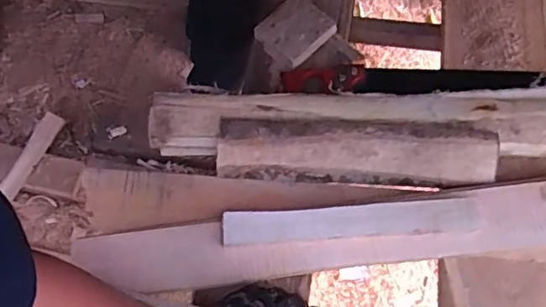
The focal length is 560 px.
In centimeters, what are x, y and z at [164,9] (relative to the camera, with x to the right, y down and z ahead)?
(-31.6, -41.8, 163.2)

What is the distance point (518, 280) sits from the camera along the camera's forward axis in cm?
75.3

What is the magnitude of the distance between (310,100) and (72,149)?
0.898 metres

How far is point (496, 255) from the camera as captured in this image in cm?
75.8

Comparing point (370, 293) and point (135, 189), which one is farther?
point (370, 293)

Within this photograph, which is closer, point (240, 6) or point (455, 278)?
point (455, 278)

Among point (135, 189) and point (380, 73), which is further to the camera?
point (380, 73)

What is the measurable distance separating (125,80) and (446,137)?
1081 mm

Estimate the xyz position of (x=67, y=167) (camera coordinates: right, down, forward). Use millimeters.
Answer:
(-510, 34, 1396)

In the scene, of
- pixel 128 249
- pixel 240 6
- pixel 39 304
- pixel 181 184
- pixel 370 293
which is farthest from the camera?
pixel 370 293

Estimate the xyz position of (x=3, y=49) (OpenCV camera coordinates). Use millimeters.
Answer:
(-769, -299, 1605)

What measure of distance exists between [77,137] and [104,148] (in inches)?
3.66

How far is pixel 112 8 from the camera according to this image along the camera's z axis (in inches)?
64.56

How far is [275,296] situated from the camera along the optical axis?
63.9 centimetres

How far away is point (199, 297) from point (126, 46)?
1060 mm

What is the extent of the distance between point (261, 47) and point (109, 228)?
37.1cm

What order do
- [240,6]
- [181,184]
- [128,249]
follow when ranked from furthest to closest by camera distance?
[240,6]
[181,184]
[128,249]

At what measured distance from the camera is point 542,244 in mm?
761

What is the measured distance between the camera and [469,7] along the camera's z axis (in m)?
0.929

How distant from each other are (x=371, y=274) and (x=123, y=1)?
3.427 feet

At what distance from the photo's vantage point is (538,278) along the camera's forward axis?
2.476 ft

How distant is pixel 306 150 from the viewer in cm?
78.3

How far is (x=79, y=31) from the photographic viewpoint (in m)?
1.657
